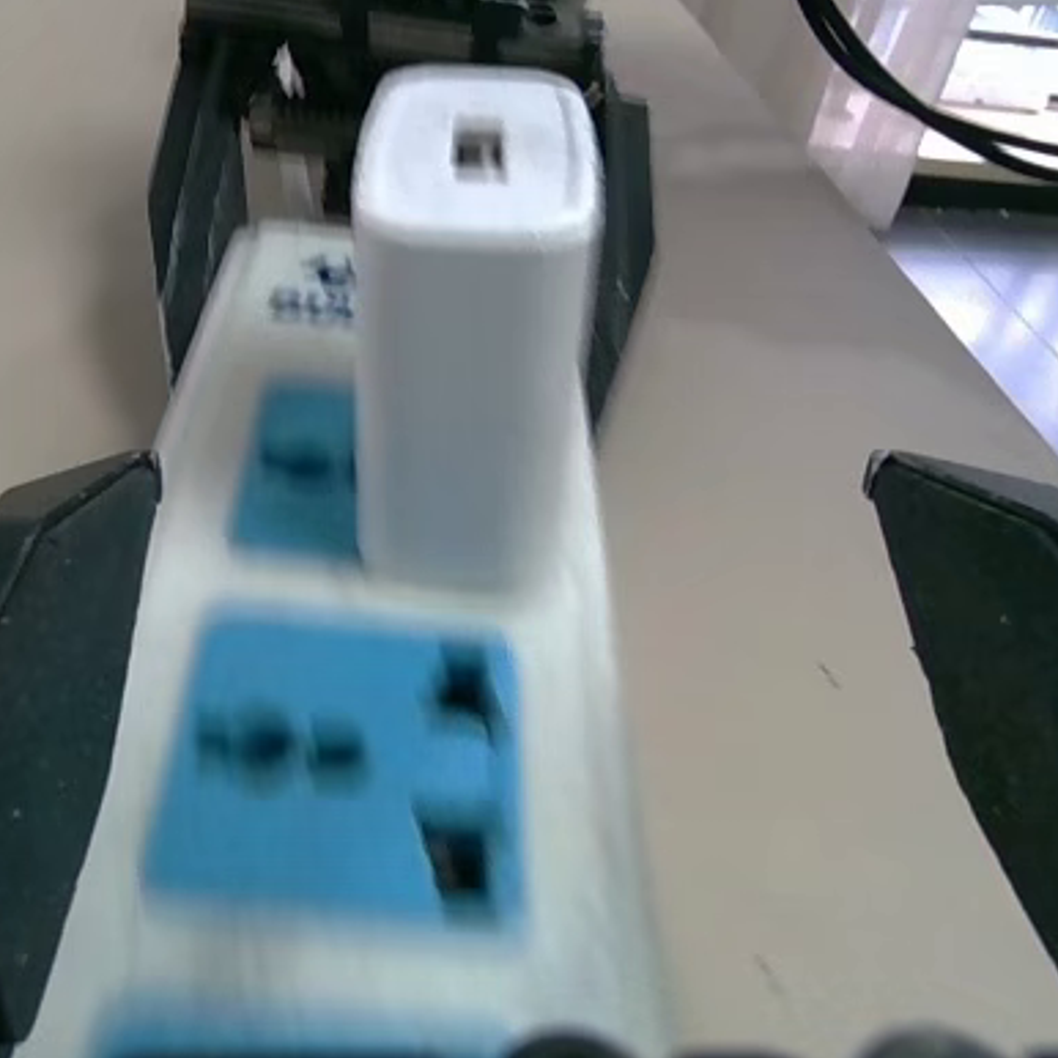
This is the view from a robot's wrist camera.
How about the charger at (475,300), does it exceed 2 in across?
No
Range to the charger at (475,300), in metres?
The charger at (475,300) sits about 0.107 m away.
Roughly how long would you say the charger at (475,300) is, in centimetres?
close to 6.1 cm
